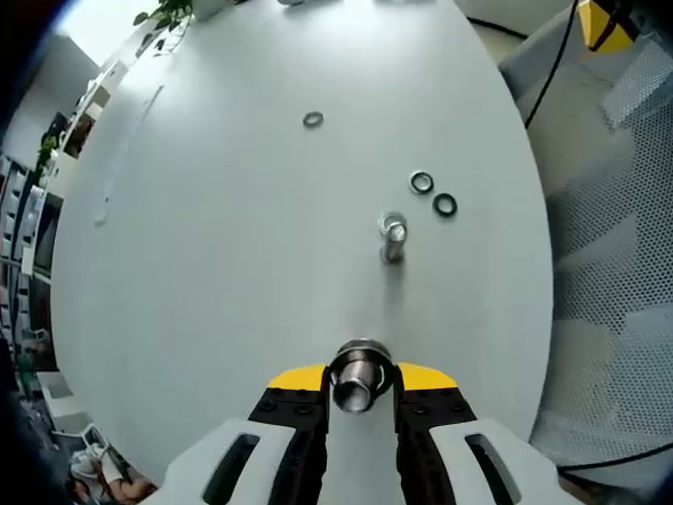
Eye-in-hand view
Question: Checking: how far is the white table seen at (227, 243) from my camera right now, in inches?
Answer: 7.6 in

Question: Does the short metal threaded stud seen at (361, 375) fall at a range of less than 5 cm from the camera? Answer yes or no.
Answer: no

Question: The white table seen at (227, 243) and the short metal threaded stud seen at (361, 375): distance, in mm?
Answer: 153 mm

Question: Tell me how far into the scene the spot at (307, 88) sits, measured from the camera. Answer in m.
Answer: 0.211 m

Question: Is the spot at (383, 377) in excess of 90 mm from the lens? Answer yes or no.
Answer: yes

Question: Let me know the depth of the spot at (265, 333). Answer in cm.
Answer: 17.2 cm

